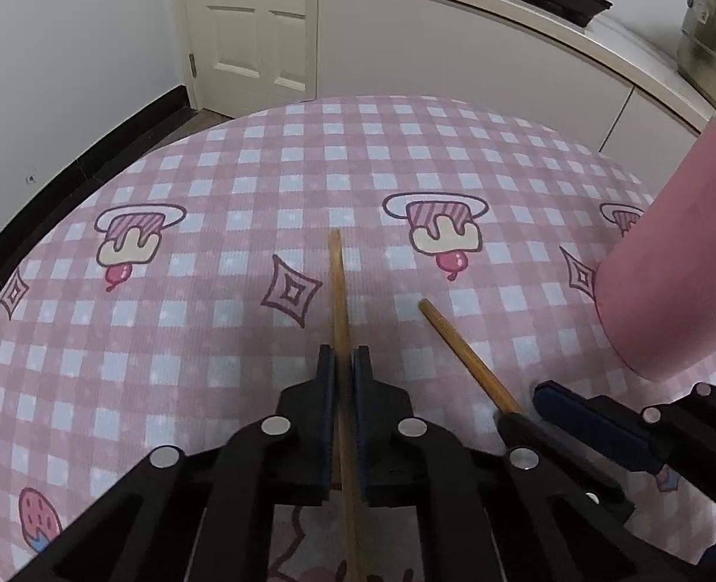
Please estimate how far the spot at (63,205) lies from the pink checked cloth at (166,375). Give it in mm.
About 1435 millimetres
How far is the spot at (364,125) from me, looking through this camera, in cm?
About 20.5 centimetres
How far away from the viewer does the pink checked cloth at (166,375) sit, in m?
About 0.120 metres
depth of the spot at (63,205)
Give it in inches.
About 40.2 inches
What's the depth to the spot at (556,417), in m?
About 0.113 metres
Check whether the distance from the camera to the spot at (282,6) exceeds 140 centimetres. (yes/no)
No
